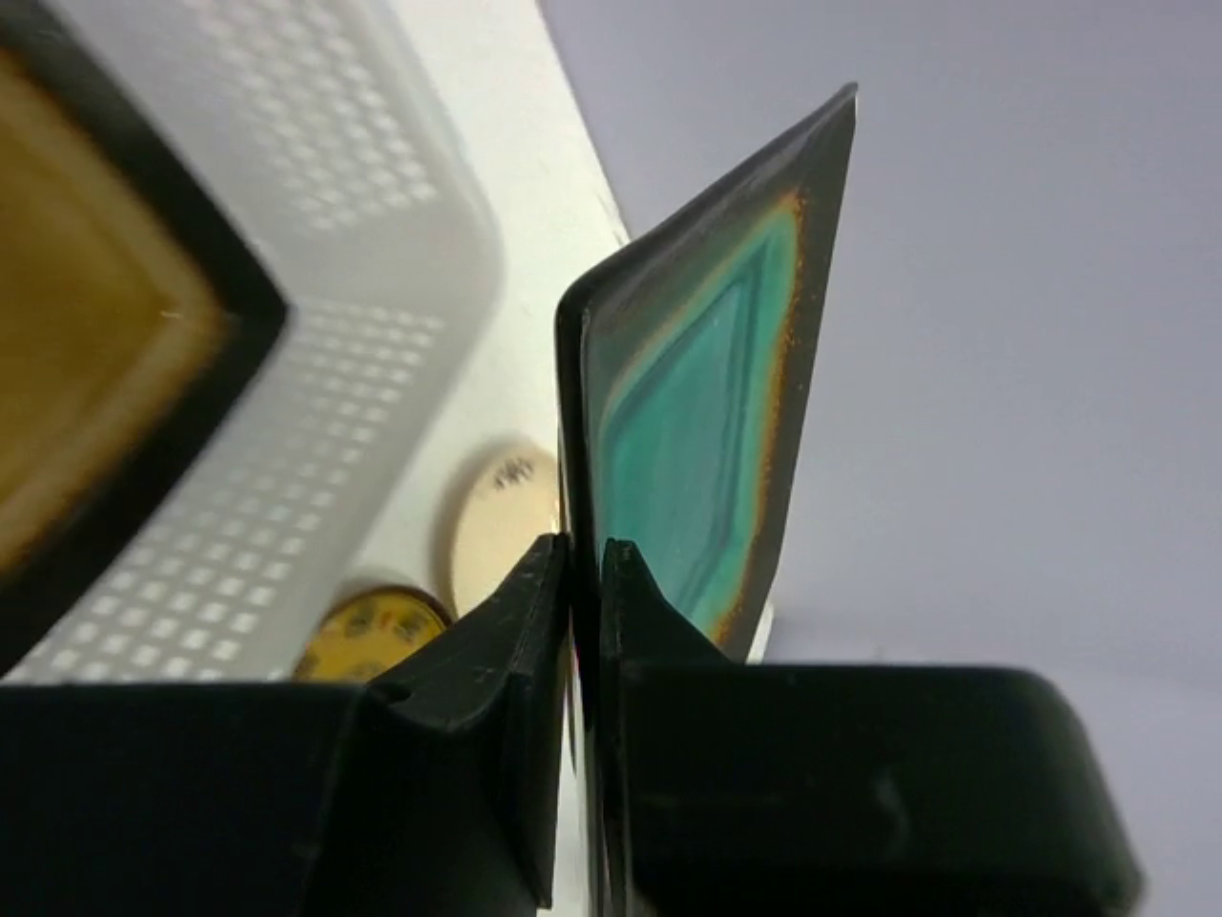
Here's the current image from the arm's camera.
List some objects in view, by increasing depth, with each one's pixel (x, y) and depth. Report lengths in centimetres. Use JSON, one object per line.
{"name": "white plastic basket", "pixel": [317, 127], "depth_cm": 29.7}
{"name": "beige oval object", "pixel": [514, 499], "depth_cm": 52.4}

